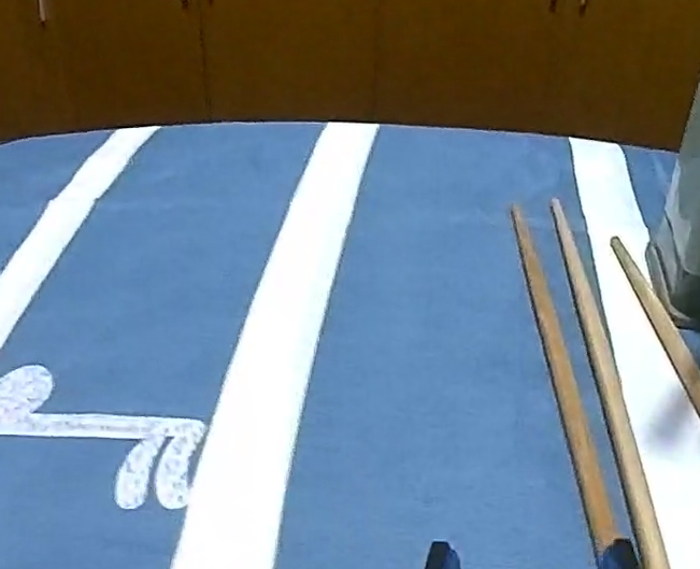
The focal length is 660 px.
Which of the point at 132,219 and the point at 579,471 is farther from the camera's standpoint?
the point at 132,219

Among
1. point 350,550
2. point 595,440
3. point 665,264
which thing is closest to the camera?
point 350,550

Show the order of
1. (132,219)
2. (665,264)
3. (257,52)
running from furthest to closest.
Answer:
1. (257,52)
2. (132,219)
3. (665,264)

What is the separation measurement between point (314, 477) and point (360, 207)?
142 millimetres

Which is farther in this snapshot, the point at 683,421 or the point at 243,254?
the point at 243,254

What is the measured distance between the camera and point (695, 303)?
0.222 metres

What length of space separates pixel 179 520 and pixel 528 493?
10.0 centimetres

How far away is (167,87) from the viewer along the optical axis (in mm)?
1459

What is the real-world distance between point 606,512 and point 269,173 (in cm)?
22.7

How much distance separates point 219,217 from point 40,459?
0.451 ft

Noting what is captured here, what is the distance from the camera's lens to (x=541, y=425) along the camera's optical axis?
19.3 centimetres

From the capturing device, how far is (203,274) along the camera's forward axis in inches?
10.41

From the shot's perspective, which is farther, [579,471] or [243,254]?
[243,254]

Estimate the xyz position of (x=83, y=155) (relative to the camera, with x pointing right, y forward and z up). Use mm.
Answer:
(-159, 363, 79)

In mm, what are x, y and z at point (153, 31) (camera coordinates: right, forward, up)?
(-467, 1373, 569)

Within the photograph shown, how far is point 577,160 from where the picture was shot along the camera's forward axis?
0.327 metres

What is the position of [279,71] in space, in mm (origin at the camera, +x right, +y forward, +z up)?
(-174, 1408, 467)

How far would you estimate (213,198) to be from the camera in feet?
1.015

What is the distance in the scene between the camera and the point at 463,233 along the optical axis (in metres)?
0.277

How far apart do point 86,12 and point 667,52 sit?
1276mm

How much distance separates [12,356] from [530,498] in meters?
0.198

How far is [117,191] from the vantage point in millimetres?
324

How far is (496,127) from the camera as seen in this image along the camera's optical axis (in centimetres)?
141.8
